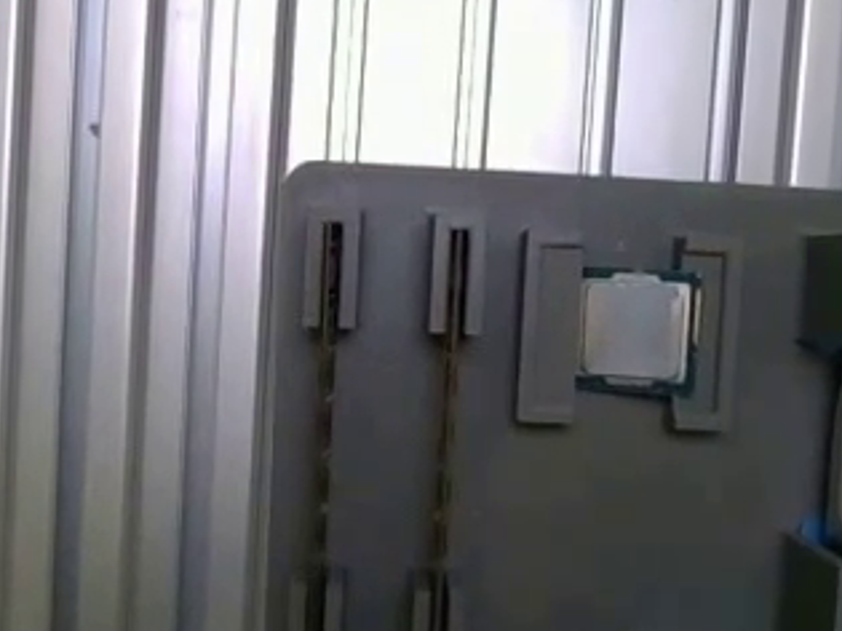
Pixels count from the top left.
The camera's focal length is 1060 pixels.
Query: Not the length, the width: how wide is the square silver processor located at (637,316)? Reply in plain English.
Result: The estimated width of the square silver processor located at (637,316) is 1.3 inches.
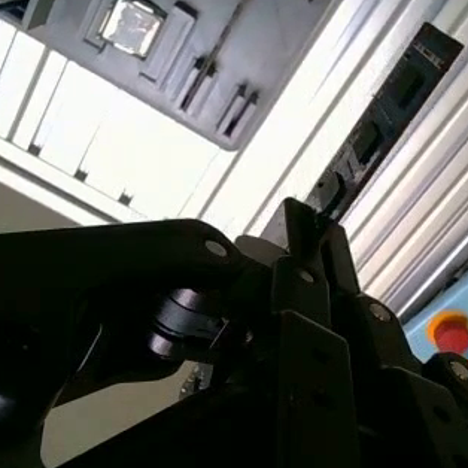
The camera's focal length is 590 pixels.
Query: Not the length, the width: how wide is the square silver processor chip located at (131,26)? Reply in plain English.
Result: The estimated width of the square silver processor chip located at (131,26) is 1.3 inches.
